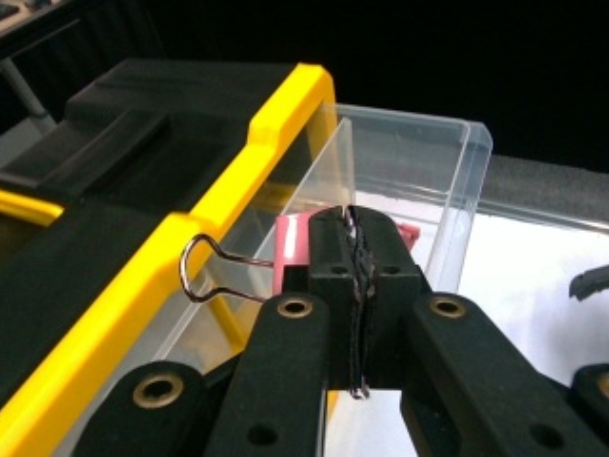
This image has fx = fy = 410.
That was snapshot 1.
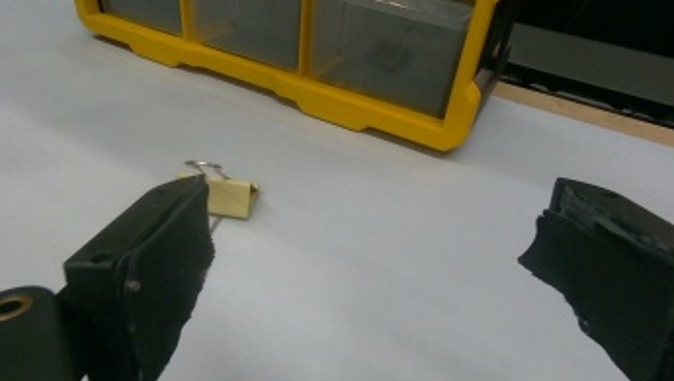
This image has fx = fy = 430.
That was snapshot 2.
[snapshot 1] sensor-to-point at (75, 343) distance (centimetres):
12.9
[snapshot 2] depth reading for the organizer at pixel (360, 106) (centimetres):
30.9
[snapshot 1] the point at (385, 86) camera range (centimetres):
133.2
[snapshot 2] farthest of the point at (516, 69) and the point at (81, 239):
point at (516, 69)
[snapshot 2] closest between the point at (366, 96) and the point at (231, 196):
point at (231, 196)
